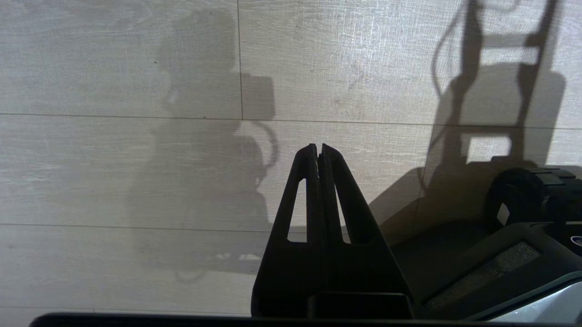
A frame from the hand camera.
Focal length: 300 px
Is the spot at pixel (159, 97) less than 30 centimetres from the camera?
No
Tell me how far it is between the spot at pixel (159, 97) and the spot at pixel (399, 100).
Around 345 millimetres
